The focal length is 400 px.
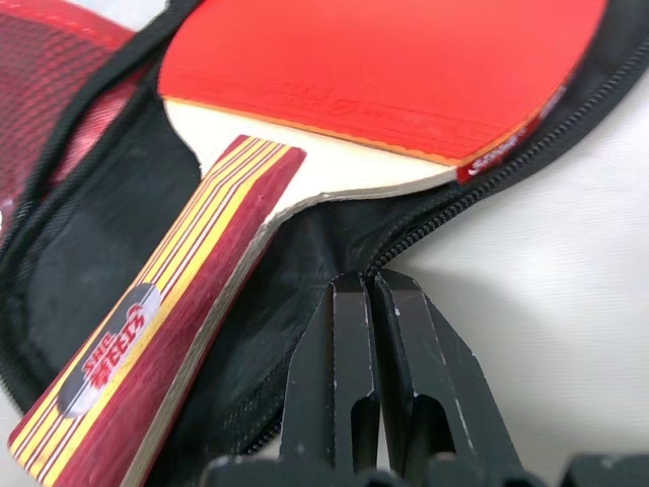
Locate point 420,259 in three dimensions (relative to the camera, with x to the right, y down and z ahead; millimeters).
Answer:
(28, 4, 111)

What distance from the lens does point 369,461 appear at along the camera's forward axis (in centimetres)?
6.2

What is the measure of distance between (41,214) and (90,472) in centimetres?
11.1

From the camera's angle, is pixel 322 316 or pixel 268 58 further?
pixel 268 58

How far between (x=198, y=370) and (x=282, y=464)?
57 mm

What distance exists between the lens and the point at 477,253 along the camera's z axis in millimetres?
108

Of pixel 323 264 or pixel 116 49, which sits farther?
pixel 116 49

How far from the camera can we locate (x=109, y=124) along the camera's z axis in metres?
0.159

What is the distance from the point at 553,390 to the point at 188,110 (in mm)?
133

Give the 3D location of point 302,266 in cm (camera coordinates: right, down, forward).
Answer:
(-0.5, 0.6, 11.0)

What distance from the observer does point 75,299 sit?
0.141 meters

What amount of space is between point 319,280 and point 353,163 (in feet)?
0.104

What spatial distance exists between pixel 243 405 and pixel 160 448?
22 millimetres

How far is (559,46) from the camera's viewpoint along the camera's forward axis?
9.7 cm

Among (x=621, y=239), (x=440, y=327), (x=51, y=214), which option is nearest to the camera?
(x=440, y=327)

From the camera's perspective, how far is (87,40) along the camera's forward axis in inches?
7.00

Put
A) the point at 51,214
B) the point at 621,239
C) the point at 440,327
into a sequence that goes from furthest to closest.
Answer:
the point at 51,214 → the point at 621,239 → the point at 440,327

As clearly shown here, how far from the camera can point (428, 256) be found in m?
0.111

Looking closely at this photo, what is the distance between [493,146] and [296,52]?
6.9 centimetres

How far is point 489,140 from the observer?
0.093m

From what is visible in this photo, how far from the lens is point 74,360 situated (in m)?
0.099

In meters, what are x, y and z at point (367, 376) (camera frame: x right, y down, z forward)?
(0.007, 0.021, 0.062)

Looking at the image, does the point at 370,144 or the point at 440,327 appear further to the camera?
the point at 370,144
